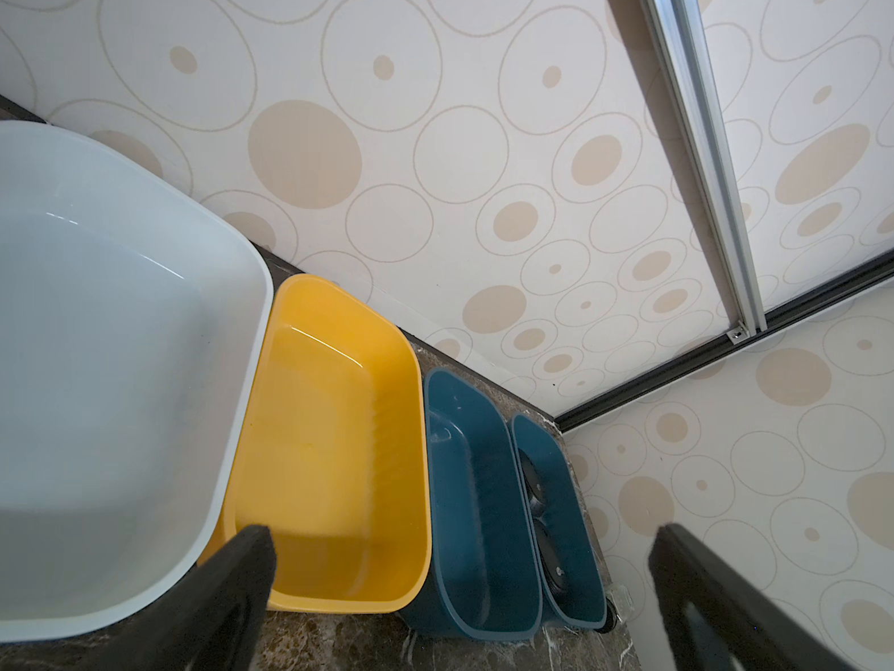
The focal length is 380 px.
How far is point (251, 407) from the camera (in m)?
0.24
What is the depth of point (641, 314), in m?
0.68
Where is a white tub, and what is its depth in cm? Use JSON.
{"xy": [94, 295], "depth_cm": 25.8}
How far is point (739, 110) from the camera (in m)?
0.42
